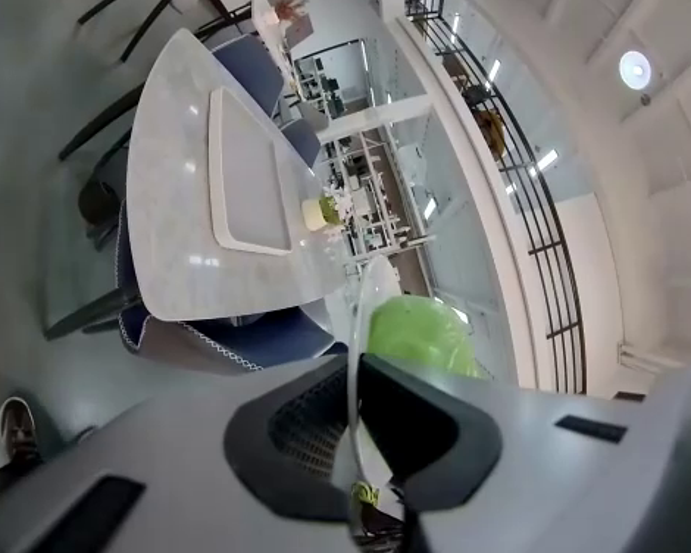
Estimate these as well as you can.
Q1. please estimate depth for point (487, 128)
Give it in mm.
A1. 2874 mm

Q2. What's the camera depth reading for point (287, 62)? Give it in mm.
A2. 1061 mm

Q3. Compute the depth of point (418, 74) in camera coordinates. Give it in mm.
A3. 2692 mm

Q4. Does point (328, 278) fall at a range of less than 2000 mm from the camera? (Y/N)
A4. Y

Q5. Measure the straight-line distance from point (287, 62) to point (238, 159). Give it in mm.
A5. 1304 mm

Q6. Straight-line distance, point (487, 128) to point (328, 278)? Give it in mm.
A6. 4010 mm

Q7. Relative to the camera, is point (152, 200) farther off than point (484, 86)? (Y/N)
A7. N

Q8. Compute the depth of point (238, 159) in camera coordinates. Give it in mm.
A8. 442 mm

